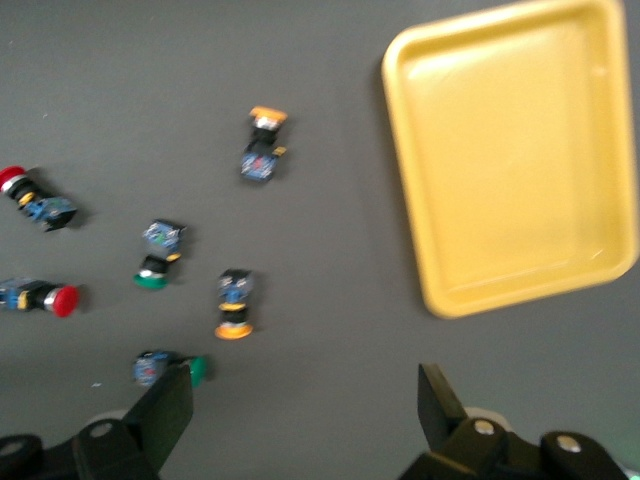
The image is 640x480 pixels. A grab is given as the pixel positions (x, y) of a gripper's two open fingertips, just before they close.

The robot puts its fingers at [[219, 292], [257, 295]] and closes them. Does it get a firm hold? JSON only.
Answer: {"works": true}

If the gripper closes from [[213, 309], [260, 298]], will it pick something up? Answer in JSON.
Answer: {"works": true}

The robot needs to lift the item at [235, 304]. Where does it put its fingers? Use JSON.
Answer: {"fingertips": [[217, 299], [257, 301]]}

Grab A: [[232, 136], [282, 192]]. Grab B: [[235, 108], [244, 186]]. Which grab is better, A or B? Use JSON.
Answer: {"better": "A", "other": "slips"}

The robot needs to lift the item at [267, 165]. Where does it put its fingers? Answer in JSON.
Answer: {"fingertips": [[255, 181], [272, 106]]}

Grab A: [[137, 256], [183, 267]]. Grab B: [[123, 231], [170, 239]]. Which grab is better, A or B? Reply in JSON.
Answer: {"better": "A", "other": "finger_hits_object"}

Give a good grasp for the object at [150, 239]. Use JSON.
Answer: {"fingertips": [[144, 245], [189, 259]]}

